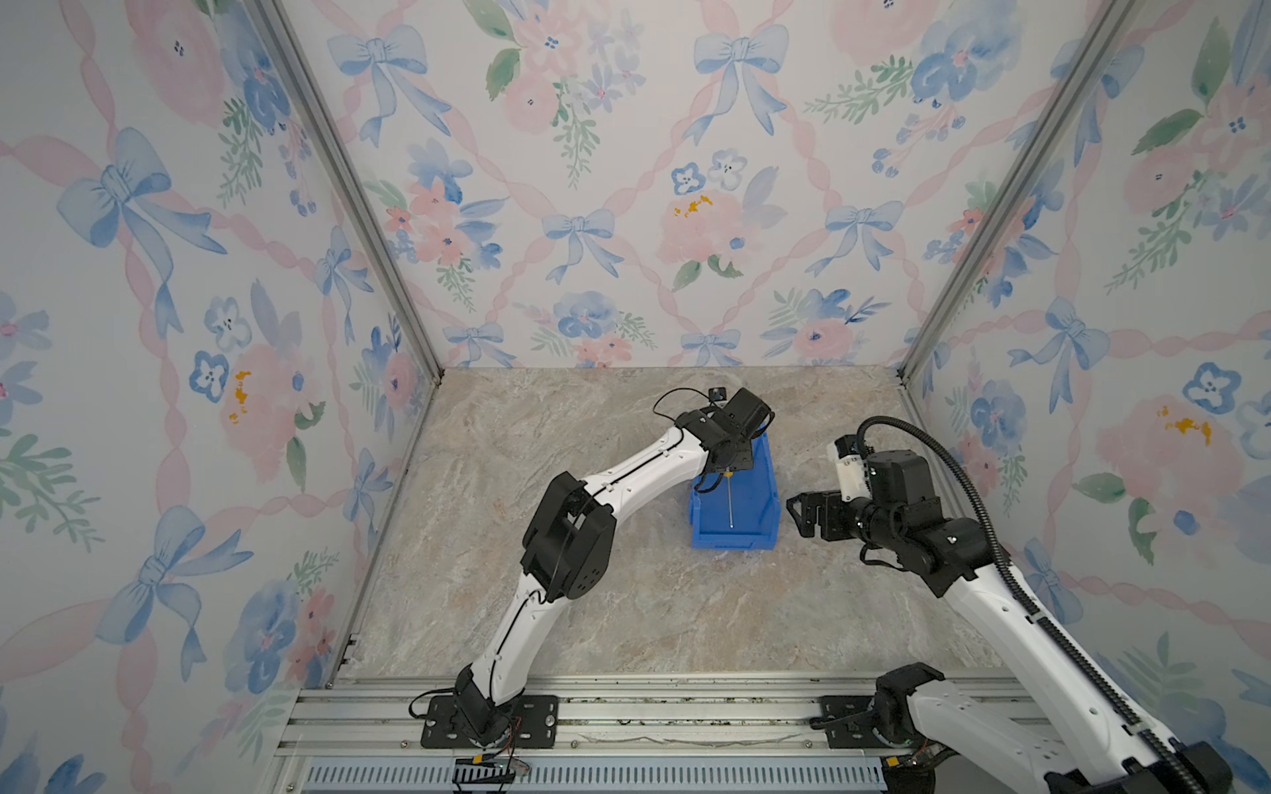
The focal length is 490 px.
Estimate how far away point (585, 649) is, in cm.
82.6
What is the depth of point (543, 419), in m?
1.131
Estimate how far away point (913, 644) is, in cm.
83.2
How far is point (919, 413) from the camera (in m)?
1.202
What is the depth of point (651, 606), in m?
0.871
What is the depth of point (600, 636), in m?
0.841
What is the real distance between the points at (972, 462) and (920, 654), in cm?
43.2
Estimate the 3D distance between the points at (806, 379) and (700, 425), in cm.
63.2
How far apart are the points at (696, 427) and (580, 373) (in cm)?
60.7
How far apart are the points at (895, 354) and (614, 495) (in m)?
0.962
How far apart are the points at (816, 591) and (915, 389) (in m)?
0.642
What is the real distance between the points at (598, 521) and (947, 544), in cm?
37.3
